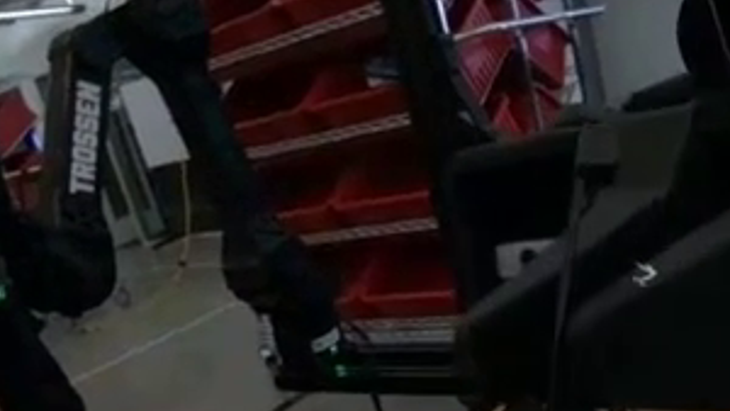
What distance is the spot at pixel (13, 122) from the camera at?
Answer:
3955 millimetres
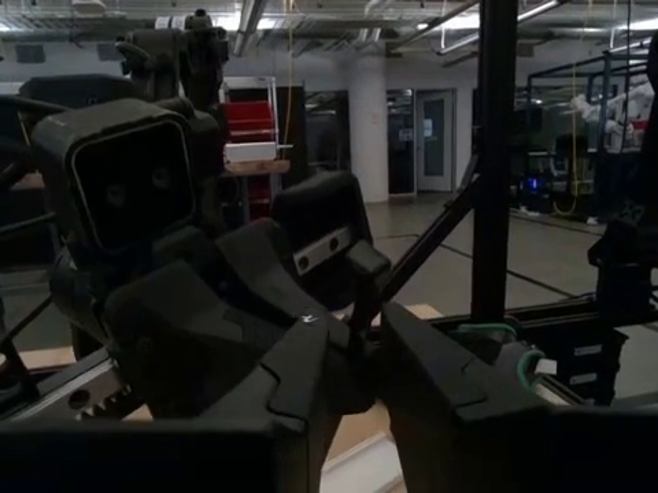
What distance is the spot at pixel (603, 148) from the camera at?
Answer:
4670 millimetres
